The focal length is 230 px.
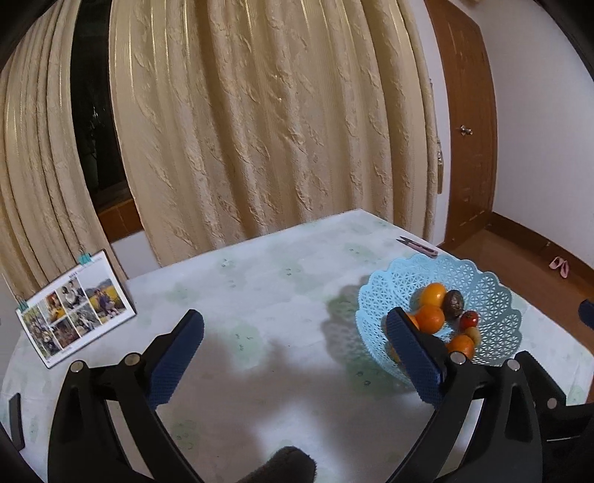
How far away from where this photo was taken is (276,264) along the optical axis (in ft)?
1.45

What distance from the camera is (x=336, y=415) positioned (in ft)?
0.59

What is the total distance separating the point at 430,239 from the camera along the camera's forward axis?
0.99 metres

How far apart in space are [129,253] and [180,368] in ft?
2.60

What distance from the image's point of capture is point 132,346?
28.5cm

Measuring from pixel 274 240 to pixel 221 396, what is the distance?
0.35m

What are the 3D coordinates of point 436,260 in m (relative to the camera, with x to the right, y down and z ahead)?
(0.207, 0.022, 0.289)

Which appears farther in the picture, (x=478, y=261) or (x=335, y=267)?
(x=478, y=261)

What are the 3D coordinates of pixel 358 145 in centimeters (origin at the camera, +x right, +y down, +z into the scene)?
(22.6, -35.4, 73.3)

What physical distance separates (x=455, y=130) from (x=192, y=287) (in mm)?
1610

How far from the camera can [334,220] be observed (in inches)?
22.24

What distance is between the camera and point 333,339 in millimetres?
270

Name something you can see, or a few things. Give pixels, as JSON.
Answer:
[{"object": "photo calendar", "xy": [74, 308]}]

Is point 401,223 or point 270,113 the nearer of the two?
point 270,113

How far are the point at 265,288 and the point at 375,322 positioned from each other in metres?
0.20

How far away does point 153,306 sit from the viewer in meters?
0.37

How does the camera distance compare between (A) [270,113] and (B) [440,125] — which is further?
(B) [440,125]

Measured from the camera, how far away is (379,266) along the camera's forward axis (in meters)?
0.39
